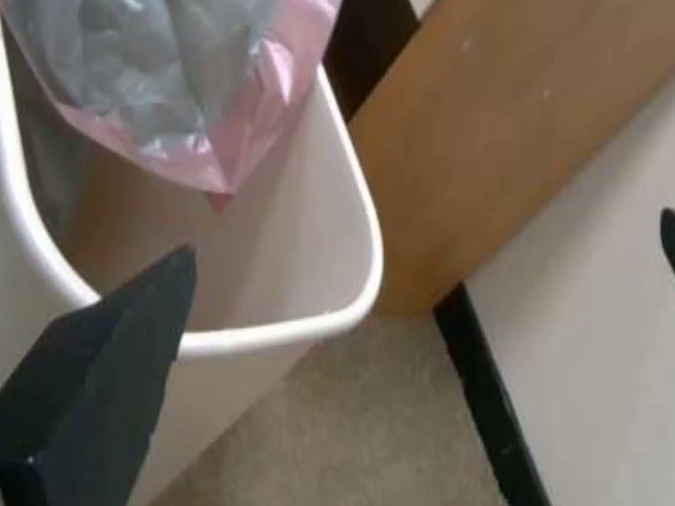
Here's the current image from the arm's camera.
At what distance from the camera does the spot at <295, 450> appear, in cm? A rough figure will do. 55
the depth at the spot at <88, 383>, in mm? 86
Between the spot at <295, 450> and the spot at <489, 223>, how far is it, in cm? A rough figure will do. 27
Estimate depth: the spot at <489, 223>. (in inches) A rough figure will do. 25
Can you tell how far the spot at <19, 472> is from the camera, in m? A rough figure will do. 0.07
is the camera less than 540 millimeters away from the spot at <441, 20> yes
